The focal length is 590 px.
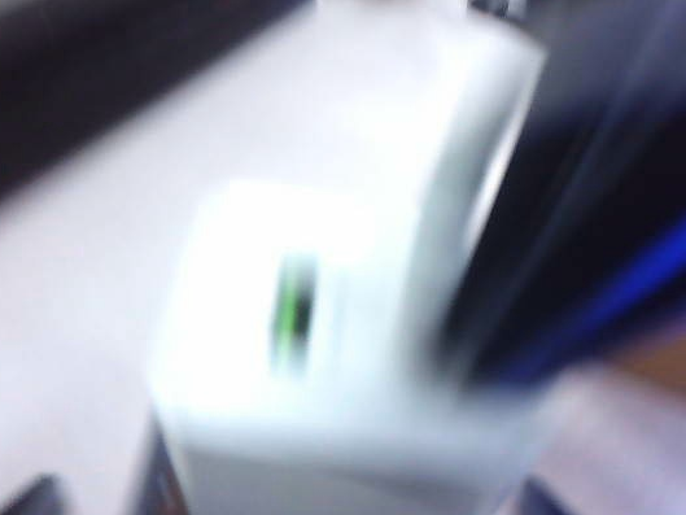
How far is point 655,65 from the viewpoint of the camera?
54mm

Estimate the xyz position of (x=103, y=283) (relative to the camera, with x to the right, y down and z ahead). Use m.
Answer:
(-0.079, 0.009, 0.195)

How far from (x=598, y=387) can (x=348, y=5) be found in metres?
0.241

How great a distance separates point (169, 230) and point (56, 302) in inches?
1.74

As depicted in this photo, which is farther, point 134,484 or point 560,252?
point 134,484

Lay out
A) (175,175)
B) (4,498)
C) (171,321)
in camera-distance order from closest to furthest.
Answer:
(4,498) < (171,321) < (175,175)

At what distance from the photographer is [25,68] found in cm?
20.5

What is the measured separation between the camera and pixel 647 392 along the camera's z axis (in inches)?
7.41

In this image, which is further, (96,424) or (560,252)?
(96,424)

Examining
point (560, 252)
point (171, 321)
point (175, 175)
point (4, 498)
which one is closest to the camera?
point (560, 252)

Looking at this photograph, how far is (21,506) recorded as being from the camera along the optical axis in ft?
0.291

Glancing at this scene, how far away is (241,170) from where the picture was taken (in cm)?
23.4

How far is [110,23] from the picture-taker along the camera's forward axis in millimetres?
230

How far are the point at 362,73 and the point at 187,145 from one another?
0.097m

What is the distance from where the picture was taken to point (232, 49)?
280 millimetres

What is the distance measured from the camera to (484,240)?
71mm

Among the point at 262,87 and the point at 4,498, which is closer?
the point at 4,498

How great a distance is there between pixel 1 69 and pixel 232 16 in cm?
11.4

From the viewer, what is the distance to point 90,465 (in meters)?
0.159

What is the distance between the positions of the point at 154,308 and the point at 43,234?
0.052 meters

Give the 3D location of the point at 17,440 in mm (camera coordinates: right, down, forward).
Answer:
(-88, 50, 161)

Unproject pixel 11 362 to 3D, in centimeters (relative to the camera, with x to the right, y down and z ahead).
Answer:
(-9.8, 3.1, 17.5)
